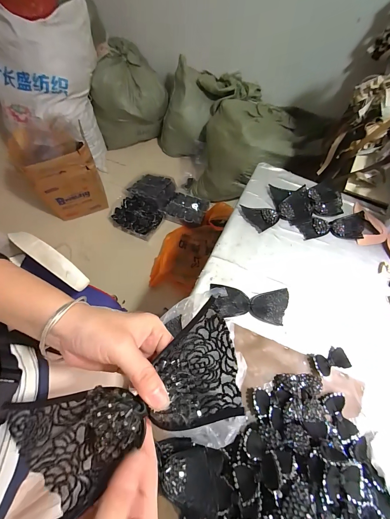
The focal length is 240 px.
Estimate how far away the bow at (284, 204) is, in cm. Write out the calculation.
Endpoints: (240, 214), (310, 199)
True size ≈ 21.1 cm
Size in pixels = sqrt((310 - 240)^2 + (214 - 199)^2) = 72 px
Distance = focal length * true size / size in pixels = 240 * 21.1 / 72 = 70.3 cm
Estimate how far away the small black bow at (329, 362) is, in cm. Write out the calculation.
Endpoints: (310, 368), (346, 355)
True size ≈ 9.0 cm
Size in pixels = sqrt((346 - 310)^2 + (368 - 355)^2) = 38 px
Distance = focal length * true size / size in pixels = 240 * 9.0 / 38 = 56.8 cm
